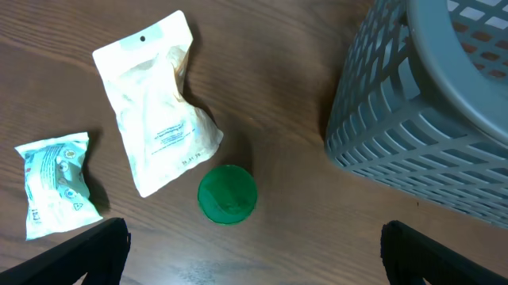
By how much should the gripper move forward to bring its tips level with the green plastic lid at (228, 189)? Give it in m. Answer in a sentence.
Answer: Only counting the approach direction, the green plastic lid at (228, 189) is forward of the fingertip plane by 0.159 m.
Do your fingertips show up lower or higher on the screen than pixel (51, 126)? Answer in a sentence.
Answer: In the camera image, the fingertips appear lower than pixel (51, 126).
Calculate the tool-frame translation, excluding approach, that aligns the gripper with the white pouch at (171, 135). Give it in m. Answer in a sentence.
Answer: To line the gripper up with the white pouch at (171, 135) in its own frame, it should move 0.108 m to the left and 0.066 m down.
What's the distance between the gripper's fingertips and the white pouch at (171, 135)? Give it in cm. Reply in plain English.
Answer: Straight-line range from the fingertips to the white pouch at (171, 135): 26.5 cm.
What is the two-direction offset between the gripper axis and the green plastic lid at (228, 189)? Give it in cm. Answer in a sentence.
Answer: To line the gripper up with the green plastic lid at (228, 189) in its own frame, it should move 2.9 cm to the left and 9.7 cm down.
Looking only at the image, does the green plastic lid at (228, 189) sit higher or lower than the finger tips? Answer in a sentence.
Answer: The green plastic lid at (228, 189) is higher in the image.
